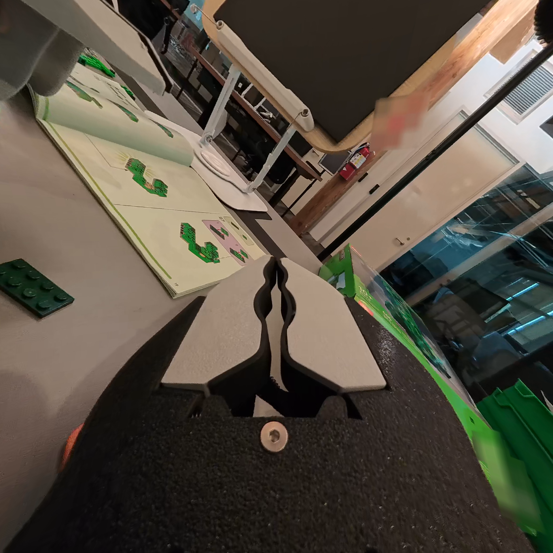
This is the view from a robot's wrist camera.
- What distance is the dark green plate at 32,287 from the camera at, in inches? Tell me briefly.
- About 4.5 inches.
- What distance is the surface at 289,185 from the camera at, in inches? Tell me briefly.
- About 76.3 inches.
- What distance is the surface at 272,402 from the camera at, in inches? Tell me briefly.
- About 6.7 inches.
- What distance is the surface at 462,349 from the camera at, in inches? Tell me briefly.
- About 111.8 inches.
